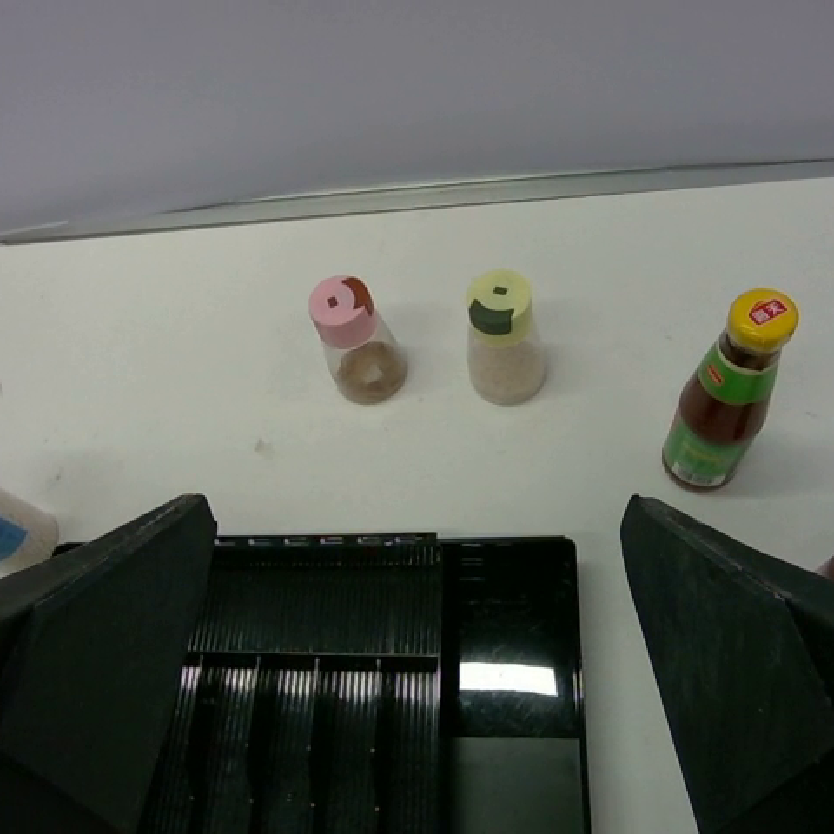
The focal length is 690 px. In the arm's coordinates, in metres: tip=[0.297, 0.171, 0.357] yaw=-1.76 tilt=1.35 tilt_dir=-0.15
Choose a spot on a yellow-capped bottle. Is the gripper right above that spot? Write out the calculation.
Yellow-capped bottle: pixel (725, 395)
Where the gripper would land: (513, 694)
Gap right in the picture ≈ 0.139 m
Gap up in the picture ≈ 0.145 m
Picture right, in the arm's axes = (cos(yaw), sin(yaw)) = (cos(-1.76), sin(-1.76)) = (-0.188, -0.982)
Picture up, in the arm's axes = (-sin(yaw), cos(yaw)) = (0.982, -0.188)
Move = gap right × picture right + gap up × picture up = 0.139 × (-0.188, -0.982) + 0.145 × (0.982, -0.188) = (0.116, -0.164) m
Target = tip + move = (0.297, 0.171) + (0.116, -0.164) = (0.413, 0.007) m
Length of the move = √(0.116² + (-0.164)²) = 0.201 m
Lined up (within 0.02 m)? 0.201 ≥ 0.02, so no
